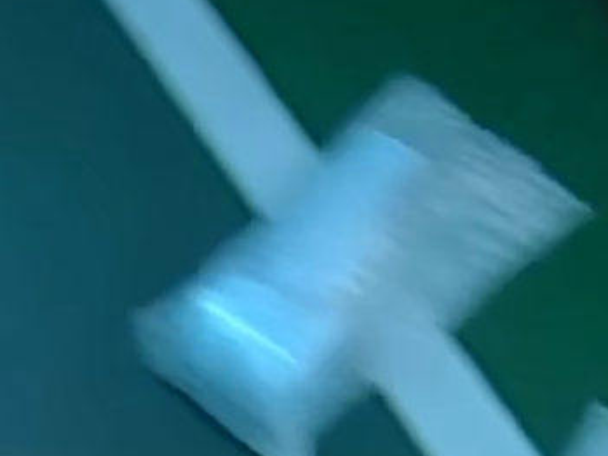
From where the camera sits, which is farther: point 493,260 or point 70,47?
point 70,47

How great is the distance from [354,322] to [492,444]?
80mm

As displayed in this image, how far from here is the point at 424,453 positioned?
1.937 ft

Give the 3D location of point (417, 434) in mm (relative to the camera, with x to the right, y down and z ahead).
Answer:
(50, 91, 592)

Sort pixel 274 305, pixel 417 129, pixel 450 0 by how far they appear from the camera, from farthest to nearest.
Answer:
pixel 450 0 → pixel 417 129 → pixel 274 305

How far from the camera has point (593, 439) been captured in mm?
587

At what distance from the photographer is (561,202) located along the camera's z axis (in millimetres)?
626

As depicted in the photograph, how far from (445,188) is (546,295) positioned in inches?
2.65

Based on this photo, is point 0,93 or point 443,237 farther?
point 0,93

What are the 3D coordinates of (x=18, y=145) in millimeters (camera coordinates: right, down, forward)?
(-179, -52, 823)

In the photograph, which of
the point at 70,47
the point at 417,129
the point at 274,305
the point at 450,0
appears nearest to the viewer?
the point at 274,305

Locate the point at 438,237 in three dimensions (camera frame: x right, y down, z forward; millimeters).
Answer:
(61, 4, 612)

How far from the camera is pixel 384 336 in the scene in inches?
23.42

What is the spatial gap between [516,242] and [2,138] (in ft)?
1.18

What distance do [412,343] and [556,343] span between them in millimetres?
65

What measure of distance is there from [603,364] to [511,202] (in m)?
0.08

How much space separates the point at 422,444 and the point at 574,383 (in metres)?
0.07

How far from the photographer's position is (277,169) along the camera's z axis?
0.66 meters

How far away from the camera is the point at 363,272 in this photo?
1.972ft

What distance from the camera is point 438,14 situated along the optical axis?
4.665 ft

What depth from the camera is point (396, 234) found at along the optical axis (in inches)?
24.11

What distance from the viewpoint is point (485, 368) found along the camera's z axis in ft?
1.98

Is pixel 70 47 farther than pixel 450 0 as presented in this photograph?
No
